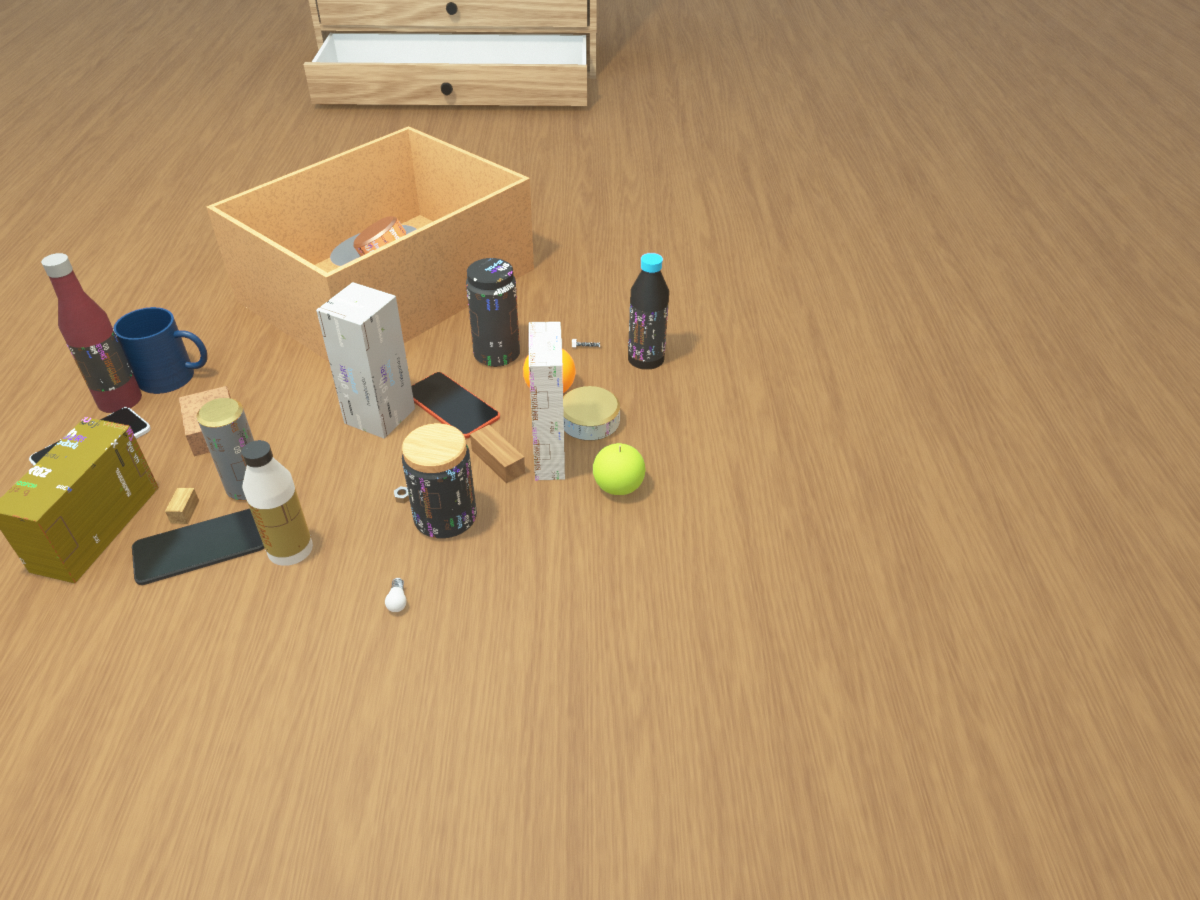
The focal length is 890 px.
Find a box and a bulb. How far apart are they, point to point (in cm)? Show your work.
Box: pixel (76, 499), depth: about 101.5 cm
Bulb: pixel (396, 596), depth: about 100.1 cm
Difference in the image plane: about 38.5 cm
Depth difference = 101.5 - 100.1 = 1.4 cm
Distance = sqrt(difference in the image plane^2 + depth difference^2) = sqrt(38.5^2 + 1.4^2) = 38.5 cm
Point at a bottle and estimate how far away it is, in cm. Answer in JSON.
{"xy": [648, 315], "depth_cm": 128.1}
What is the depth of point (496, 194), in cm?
139.6
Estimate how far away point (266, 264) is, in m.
1.321
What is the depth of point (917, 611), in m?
1.023
